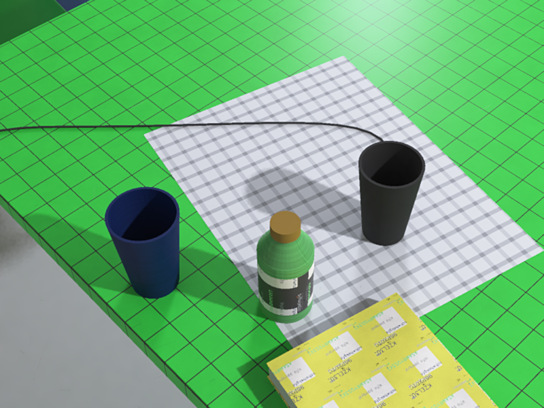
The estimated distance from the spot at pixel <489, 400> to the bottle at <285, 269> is 22.8 cm.
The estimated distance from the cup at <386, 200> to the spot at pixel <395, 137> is 20.6 cm.
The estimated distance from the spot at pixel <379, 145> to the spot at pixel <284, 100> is 24.3 cm.
